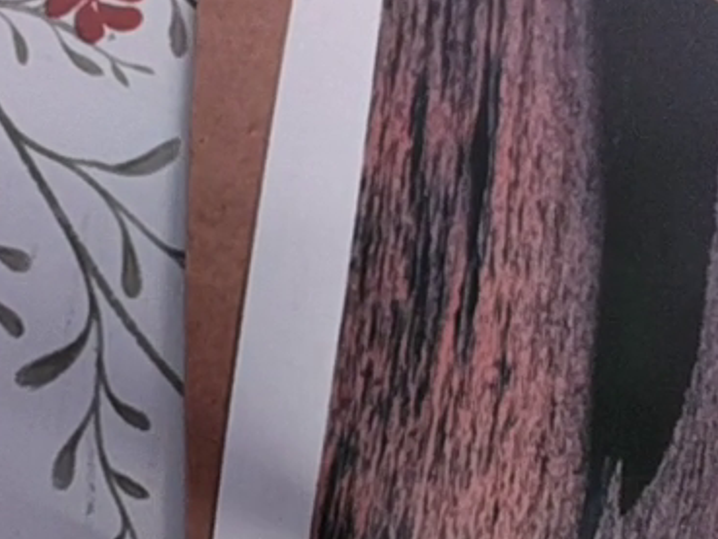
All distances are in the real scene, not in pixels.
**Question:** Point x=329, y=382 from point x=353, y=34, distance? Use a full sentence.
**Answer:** As the crow flies, point x=329, y=382 to point x=353, y=34 is 2.4 inches.

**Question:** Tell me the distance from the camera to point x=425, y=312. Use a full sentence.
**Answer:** Point x=425, y=312 appears at a camera distance of 4.5 inches.

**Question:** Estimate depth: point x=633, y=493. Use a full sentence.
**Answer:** Measured from the camera, point x=633, y=493 is 5.2 inches away.

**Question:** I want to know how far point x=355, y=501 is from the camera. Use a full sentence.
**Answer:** The distance between the lens and point x=355, y=501 is 4.2 inches.

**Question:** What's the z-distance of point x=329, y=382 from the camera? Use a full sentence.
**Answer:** From where the picture was taken, point x=329, y=382 is about 4.1 inches away.

